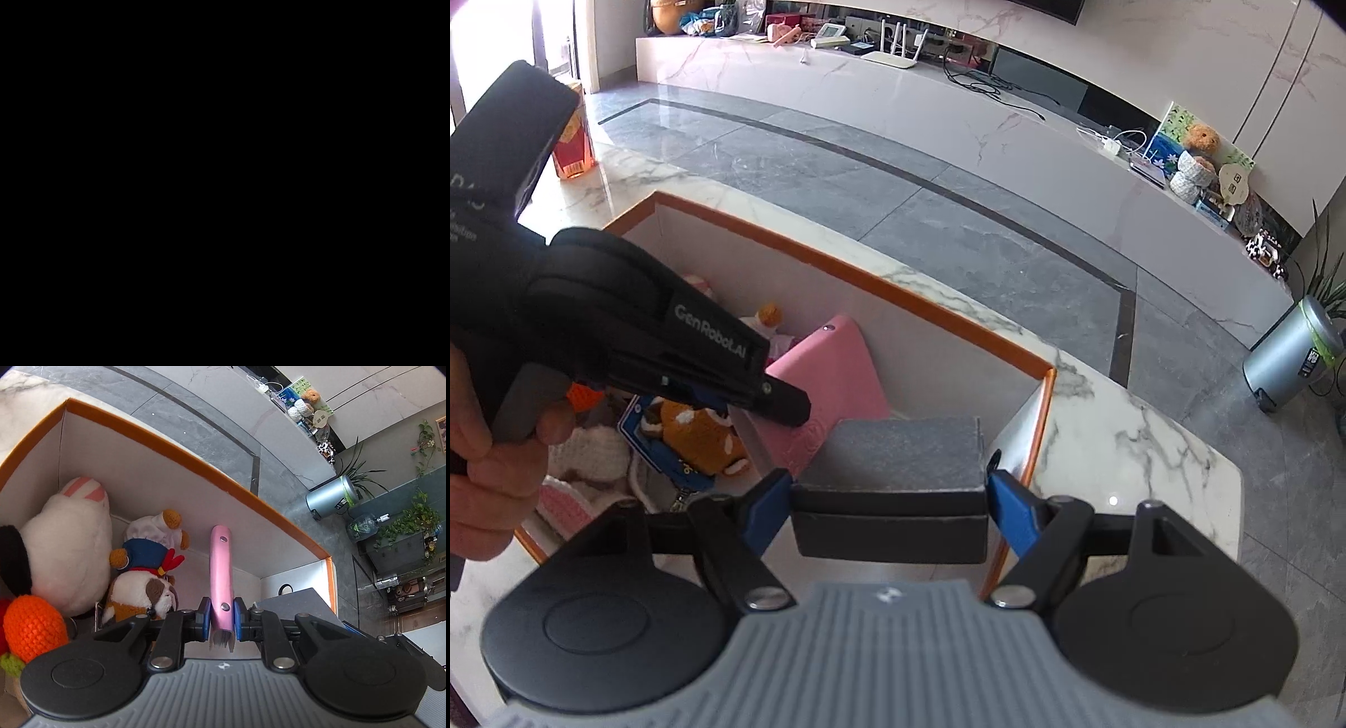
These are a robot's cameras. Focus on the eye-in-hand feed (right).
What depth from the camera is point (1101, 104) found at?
1213 millimetres

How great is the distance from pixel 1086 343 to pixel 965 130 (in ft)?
2.877

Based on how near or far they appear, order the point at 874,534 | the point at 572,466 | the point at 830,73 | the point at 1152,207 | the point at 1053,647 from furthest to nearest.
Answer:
the point at 830,73 → the point at 1152,207 → the point at 572,466 → the point at 874,534 → the point at 1053,647

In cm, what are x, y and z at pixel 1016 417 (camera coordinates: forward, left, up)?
(24.7, -7.6, -2.5)

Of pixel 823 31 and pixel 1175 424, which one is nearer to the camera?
pixel 1175 424

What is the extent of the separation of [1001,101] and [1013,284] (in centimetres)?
73.7

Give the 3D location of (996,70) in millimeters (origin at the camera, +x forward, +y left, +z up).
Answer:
(1339, -432, 1252)

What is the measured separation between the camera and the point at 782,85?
1456 millimetres

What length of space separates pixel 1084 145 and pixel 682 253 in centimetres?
135.5

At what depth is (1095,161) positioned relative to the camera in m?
1.148

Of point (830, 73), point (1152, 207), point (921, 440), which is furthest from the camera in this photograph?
point (830, 73)

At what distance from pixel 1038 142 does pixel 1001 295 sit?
0.648 meters

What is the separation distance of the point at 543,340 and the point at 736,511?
0.078m

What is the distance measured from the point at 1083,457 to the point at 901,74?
4.890 feet

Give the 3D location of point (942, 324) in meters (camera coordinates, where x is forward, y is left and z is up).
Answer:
(0.226, -0.028, 0.028)

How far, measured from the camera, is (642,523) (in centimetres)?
7.2

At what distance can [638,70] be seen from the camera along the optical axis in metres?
1.649

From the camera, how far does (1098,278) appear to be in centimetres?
119.2

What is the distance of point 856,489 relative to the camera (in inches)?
4.65

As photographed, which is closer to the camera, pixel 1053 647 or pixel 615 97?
pixel 1053 647

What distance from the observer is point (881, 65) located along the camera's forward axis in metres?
1.242

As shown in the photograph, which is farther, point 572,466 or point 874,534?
point 572,466

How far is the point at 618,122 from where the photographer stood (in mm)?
1386
